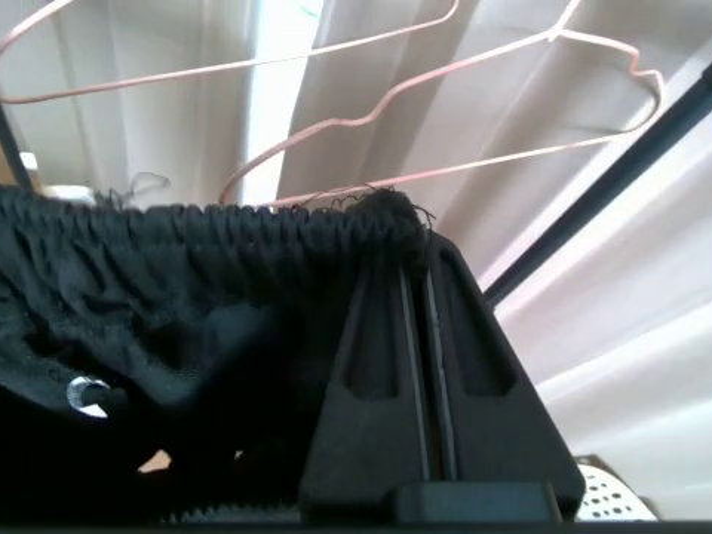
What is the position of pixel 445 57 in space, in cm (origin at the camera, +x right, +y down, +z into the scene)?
(10.1, -23.4, 53.4)

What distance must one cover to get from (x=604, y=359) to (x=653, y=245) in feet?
0.809

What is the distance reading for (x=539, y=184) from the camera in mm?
597

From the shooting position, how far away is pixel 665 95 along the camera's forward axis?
44.4 cm

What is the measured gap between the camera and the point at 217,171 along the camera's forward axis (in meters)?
0.957

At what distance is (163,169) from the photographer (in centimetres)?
102.0

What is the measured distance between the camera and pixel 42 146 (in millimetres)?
1256

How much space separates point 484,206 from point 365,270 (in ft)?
2.036

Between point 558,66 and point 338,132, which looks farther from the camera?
point 338,132

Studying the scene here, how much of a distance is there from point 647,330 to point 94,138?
3.767 ft

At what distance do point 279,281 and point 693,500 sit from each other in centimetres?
119.5

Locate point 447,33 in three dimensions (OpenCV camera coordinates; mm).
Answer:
(100, -255, 521)

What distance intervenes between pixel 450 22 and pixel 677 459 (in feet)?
2.914

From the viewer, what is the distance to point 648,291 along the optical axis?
639 millimetres

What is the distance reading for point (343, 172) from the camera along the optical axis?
0.804 meters

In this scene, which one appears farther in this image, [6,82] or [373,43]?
[6,82]

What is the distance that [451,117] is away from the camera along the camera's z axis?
0.595 metres

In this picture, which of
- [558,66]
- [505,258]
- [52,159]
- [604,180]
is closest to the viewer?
[604,180]

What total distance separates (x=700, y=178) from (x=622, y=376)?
16.35 inches

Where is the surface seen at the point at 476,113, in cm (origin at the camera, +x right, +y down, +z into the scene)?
(14.9, -18.9, 58.7)

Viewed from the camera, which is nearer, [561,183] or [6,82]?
[561,183]

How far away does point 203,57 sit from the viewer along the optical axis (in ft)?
2.579

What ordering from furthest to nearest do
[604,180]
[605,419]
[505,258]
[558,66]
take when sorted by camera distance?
[605,419]
[505,258]
[558,66]
[604,180]
